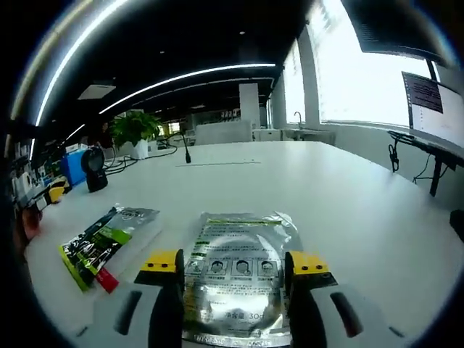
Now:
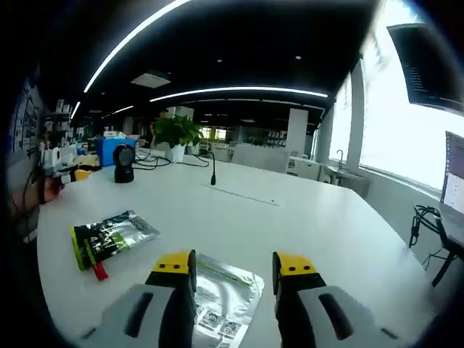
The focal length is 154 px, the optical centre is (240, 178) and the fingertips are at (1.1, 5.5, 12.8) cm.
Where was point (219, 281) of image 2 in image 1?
[246, 229]
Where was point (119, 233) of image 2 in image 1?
[113, 228]
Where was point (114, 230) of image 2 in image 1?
[107, 227]
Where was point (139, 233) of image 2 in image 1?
[136, 218]
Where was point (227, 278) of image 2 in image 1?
[253, 224]
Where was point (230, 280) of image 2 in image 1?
[258, 225]
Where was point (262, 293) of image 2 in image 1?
[294, 225]
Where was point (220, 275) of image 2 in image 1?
[245, 224]
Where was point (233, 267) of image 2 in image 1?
[253, 212]
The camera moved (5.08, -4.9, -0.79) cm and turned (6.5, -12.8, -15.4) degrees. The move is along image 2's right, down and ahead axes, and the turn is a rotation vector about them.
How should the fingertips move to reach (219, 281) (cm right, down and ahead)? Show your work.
Match in image 1: (246, 229)
Lens distortion: too large to triangulate
Depth by eye ≈ 16.2 cm
Right of the camera ≈ -2.7 cm
Down from the camera ≈ 13.1 cm
From the fingertips = (right, down, depth) - fingertips = (-2.7, 13.1, 16.2) - (1.1, 5.5, 12.8) = (-3.8, 7.6, 3.4) cm
Between the fingers? no
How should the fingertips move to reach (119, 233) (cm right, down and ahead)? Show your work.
Match in image 1: (113, 228)
Lens distortion: too large to triangulate
Depth by eye ≈ 17.6 cm
Right of the camera ≈ -19.4 cm
Down from the camera ≈ 8.8 cm
From the fingertips = (right, down, depth) - fingertips = (-19.4, 8.8, 17.6) - (1.1, 5.5, 12.8) = (-20.5, 3.3, 4.8) cm
Between the fingers? no
